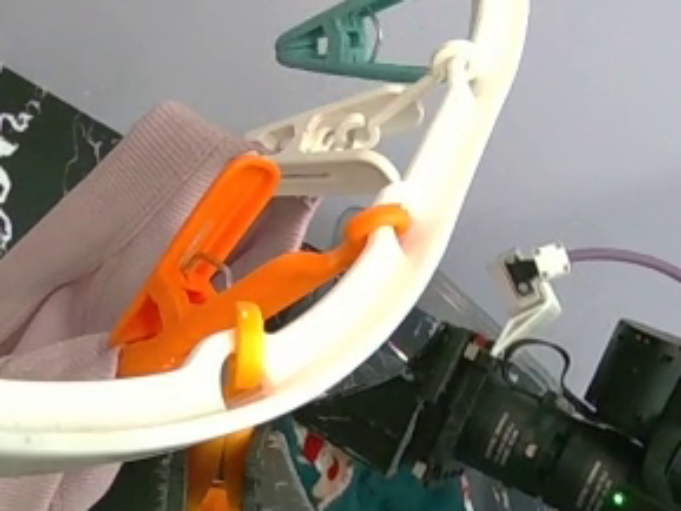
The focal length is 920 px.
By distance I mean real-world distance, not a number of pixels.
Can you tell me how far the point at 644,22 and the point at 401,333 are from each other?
355 mm

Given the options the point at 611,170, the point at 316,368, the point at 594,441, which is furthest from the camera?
the point at 611,170

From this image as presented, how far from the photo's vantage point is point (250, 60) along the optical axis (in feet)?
2.340

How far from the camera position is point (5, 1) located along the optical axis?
0.662m

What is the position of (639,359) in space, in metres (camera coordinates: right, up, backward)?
(0.165, -0.059, -0.528)

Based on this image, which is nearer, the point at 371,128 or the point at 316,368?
the point at 316,368

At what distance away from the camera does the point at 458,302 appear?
94.7 centimetres

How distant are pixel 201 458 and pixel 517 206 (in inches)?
29.28

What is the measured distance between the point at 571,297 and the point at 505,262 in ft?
1.332

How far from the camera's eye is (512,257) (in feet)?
1.914

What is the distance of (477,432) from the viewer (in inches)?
21.89

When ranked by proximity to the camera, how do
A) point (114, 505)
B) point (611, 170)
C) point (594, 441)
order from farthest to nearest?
point (611, 170) → point (594, 441) → point (114, 505)

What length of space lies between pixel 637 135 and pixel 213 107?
1.134 feet

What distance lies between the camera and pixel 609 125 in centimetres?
77.8

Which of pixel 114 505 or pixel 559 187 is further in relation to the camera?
pixel 559 187

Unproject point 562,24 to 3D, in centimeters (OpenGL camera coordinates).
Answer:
(15.7, 16.4, -70.0)

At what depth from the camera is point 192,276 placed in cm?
19.8

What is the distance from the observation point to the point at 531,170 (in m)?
0.816

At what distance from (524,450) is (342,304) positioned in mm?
424

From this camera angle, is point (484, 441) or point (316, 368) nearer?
point (316, 368)

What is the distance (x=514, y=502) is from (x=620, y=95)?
1.322 ft

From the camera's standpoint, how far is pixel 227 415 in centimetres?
12.4

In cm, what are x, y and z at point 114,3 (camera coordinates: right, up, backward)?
(-16.5, 18.2, -66.8)
